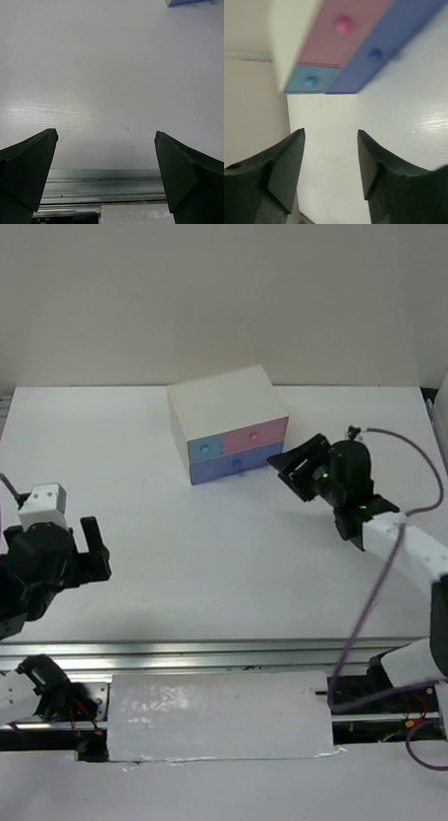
From where the camera is, is pixel (289, 124) the more distant one compared to the teal drawer at (305, 81)? Yes.
Using depth, how far is the pink drawer at (339, 35) from the long blue-violet drawer at (389, 39)? It's about 8.0 cm.
What's the camera depth reading for the long blue-violet drawer at (389, 39)? The camera is 26.0 cm from the long blue-violet drawer at (389, 39).
What's the z-distance of the pink drawer at (339, 35) from the camera? Somewhere near 22.8 cm.
What's the distance between the teal drawer at (305, 81) and pixel (378, 67)? About 12.8 cm apart.
